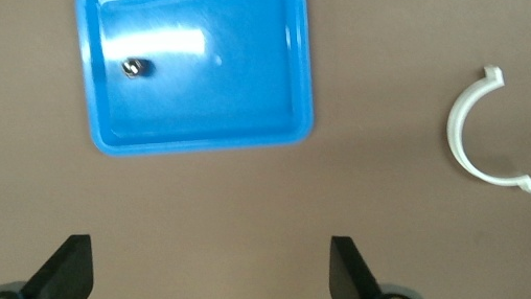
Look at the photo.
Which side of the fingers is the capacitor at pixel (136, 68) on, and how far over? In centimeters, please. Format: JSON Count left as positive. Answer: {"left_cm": 13.1}
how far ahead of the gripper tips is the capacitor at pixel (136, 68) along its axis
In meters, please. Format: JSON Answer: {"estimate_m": 0.415}
